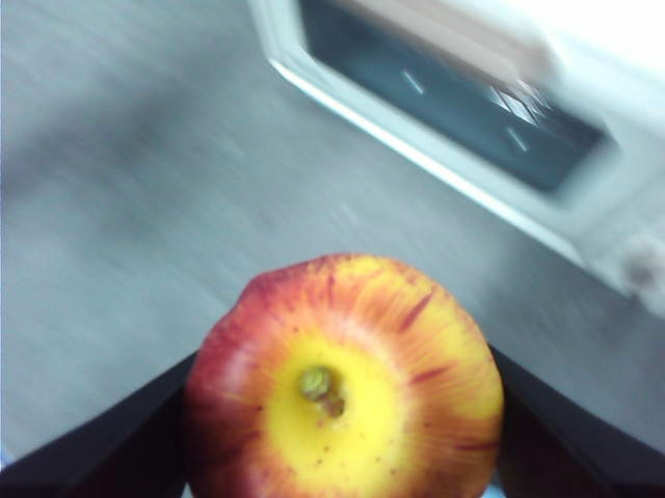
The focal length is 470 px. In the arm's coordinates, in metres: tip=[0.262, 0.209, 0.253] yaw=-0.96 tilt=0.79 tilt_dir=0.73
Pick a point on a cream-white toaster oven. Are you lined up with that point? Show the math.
Cream-white toaster oven: pixel (582, 208)
Going straight down, the gripper lands at: (344, 359)
Offset right in the image ~ 0.131 m
Offset up in the image ~ 0.115 m
Image right, in the arm's axes = (cos(yaw), sin(yaw)) = (cos(-0.96), sin(-0.96)) = (0.574, -0.819)
Image up, in the arm's axes = (-sin(yaw), cos(yaw)) = (0.819, 0.574)
Move = offset right * image right + offset up * image up = 0.131 * (0.574, -0.819) + 0.115 * (0.819, 0.574) = (0.169, -0.041) m
Target = tip + move = (0.262, 0.209) + (0.169, -0.041) = (0.431, 0.168) m
Length of the move = sqrt(0.169**2 + (-0.041)**2) = 0.174 m
Lined up (within 0.02 m)? 0.174 >= 0.02, so no
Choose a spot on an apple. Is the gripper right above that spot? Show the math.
Apple: pixel (343, 378)
Going straight down, the gripper lands at: (344, 359)
Offset right in the image ~ 0.003 m
Offset up in the image ~ -0.010 m
Image right, in the arm's axes = (cos(yaw), sin(yaw)) = (cos(-0.96), sin(-0.96)) = (0.574, -0.819)
Image up, in the arm's axes = (-sin(yaw), cos(yaw)) = (0.819, 0.574)
Move = offset right * image right + offset up * image up = 0.003 * (0.574, -0.819) + (-0.010) * (0.819, 0.574) = (-0.006, -0.008) m
Target = tip + move = (0.262, 0.209) + (-0.006, -0.008) = (0.256, 0.201) m
Length of the move = sqrt((-0.006)**2 + (-0.008)**2) = 0.010 m
Lined up (within 0.02 m)? 0.010 < 0.02, so yes
